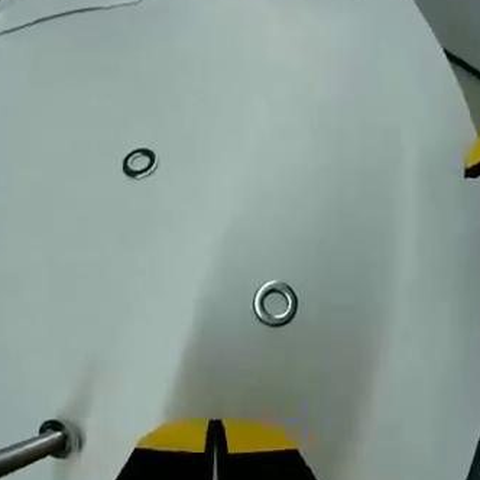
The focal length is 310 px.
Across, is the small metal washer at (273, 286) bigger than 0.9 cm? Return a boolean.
True
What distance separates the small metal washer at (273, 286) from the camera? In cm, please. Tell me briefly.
The depth is 13.5 cm.
